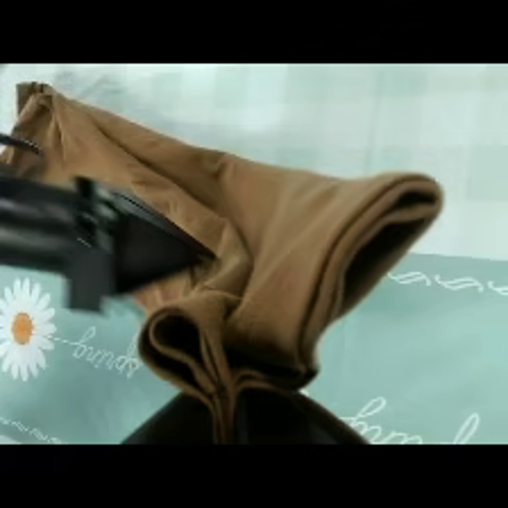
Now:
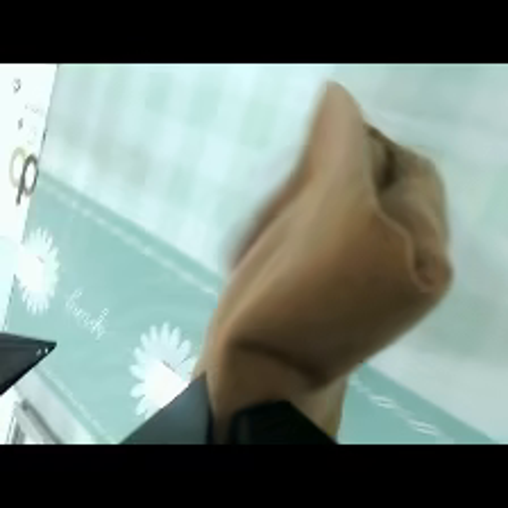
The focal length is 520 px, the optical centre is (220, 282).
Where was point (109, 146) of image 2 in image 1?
out of view
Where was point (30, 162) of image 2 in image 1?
out of view
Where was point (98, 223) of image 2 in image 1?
out of view
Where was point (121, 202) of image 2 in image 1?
out of view
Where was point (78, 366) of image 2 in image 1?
out of view
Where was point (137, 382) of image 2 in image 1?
[0, 343]
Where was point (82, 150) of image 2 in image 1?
out of view
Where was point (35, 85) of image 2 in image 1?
out of view
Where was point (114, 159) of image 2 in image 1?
out of view
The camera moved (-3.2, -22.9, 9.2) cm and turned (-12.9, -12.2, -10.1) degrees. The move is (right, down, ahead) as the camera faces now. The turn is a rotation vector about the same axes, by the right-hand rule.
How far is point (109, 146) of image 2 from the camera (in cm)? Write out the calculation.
Match in image 1: out of view, so can't triangulate
Depth by eye ≈ 64.1 cm
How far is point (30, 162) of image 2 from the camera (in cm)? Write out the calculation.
Match in image 1: out of view, so can't triangulate
Depth by eye ≈ 79.6 cm
